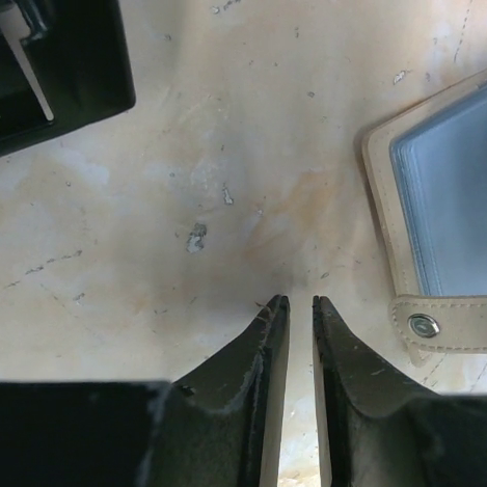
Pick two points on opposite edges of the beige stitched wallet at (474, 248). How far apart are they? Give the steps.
True size: about 9.5 cm
Edge pixels: (469, 78), (478, 352)
Size in pixels = sqrt((478 - 469)^2 + (352 - 78)^2) = 274 px
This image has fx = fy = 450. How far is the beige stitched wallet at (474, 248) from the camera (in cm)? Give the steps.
Distance from the camera = focal length * true size / size in pixels = 450 * 9.5 / 274 = 15.6 cm
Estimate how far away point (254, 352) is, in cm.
9.5
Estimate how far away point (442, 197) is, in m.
0.159
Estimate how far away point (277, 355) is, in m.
0.110
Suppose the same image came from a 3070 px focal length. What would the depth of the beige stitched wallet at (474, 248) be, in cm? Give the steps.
Distance from the camera = focal length * true size / size in pixels = 3070 * 9.5 / 274 = 106.4 cm
